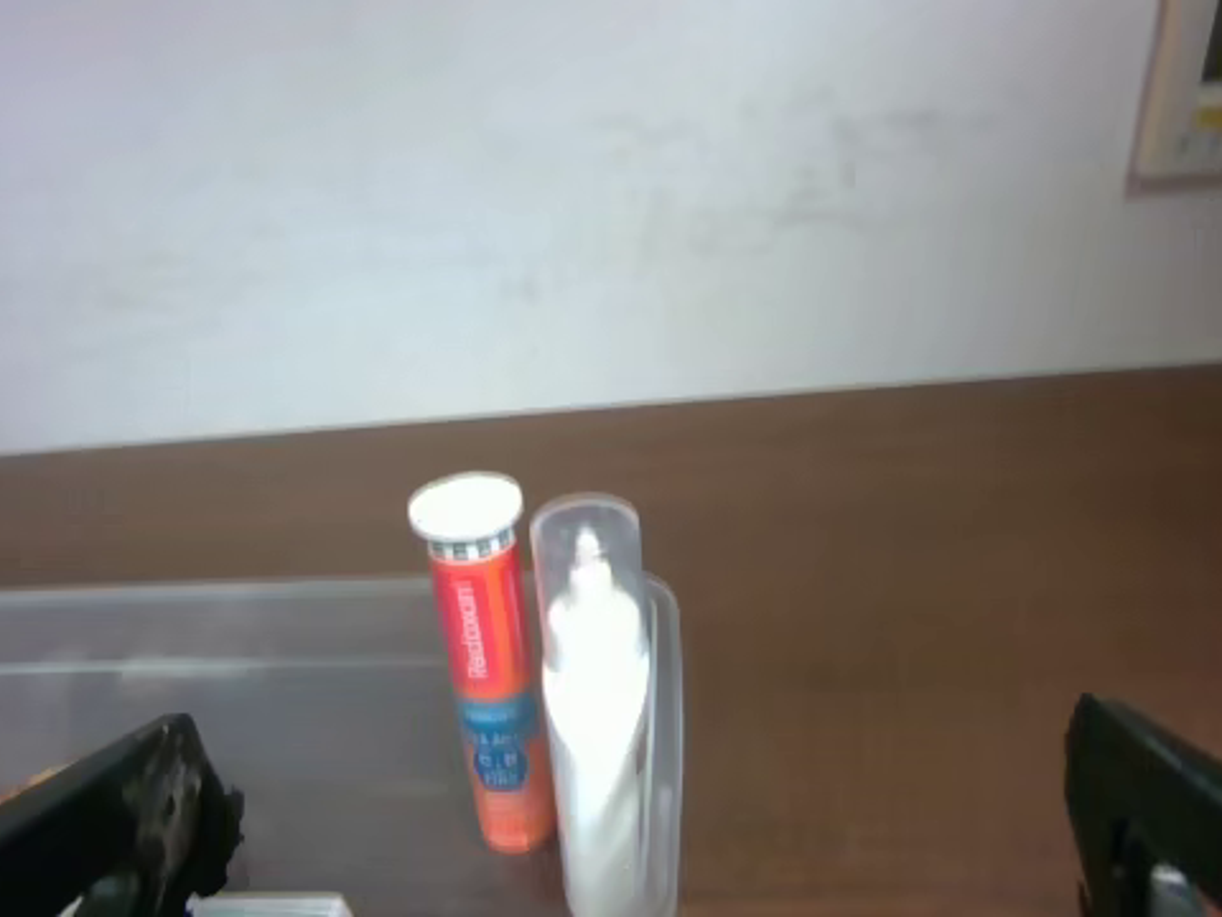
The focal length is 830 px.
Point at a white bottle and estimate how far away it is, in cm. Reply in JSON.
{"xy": [596, 661], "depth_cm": 22.6}
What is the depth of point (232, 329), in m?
0.63
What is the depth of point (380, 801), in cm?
32.8
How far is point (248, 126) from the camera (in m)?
0.55
